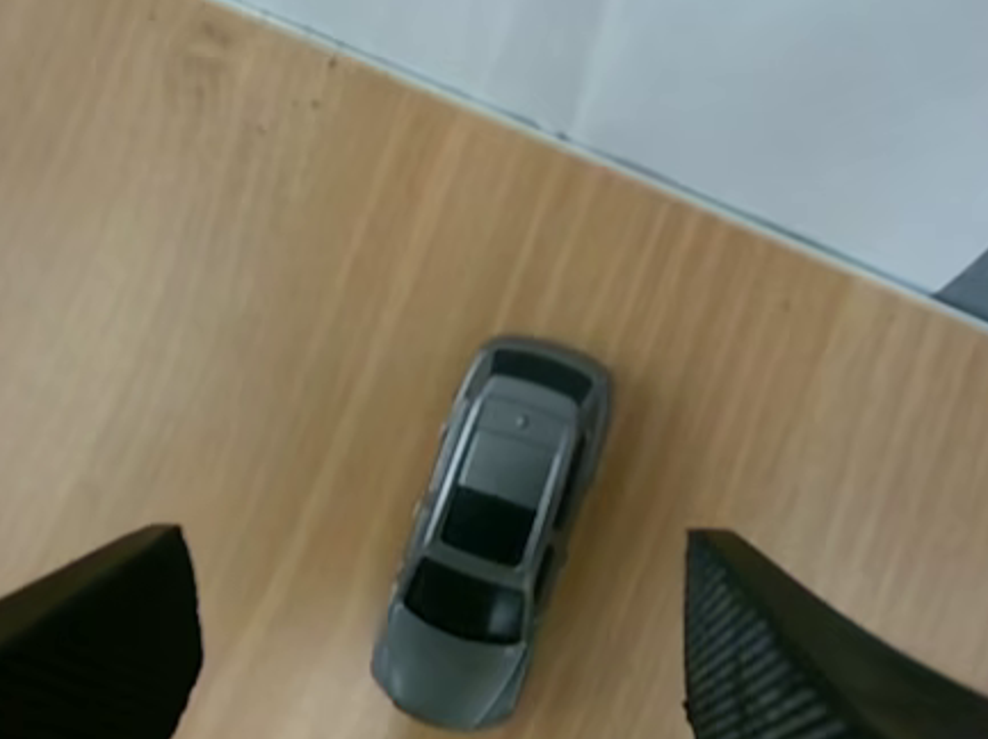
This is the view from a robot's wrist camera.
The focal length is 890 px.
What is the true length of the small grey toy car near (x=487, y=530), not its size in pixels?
66 millimeters.
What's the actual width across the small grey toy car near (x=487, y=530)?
Just about 25 millimeters.
